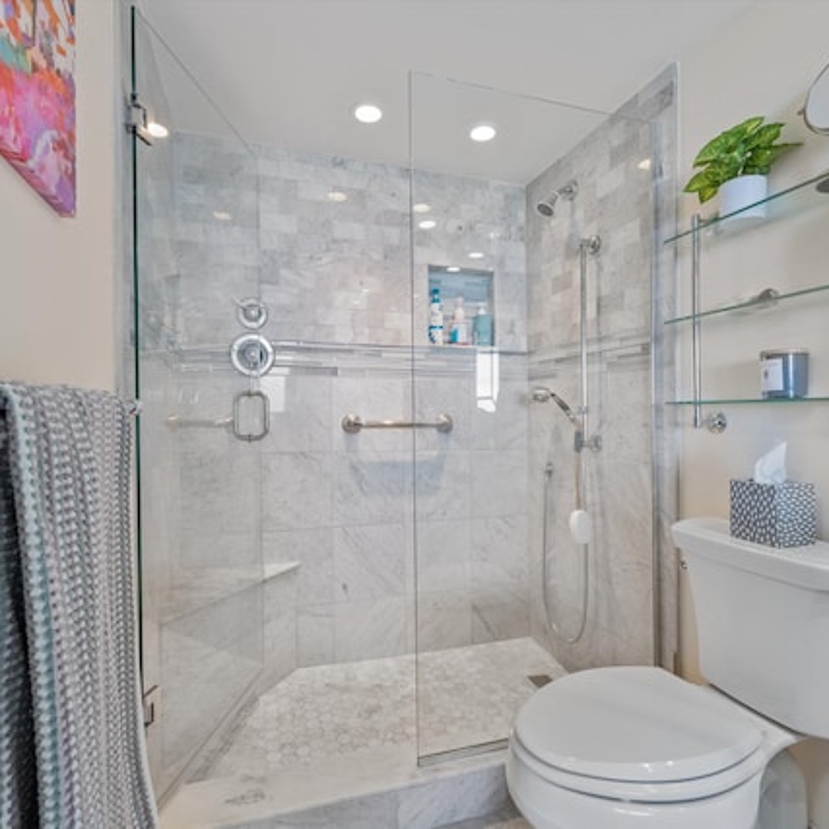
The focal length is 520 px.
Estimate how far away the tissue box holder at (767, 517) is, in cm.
116.7
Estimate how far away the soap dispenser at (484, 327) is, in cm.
197.6
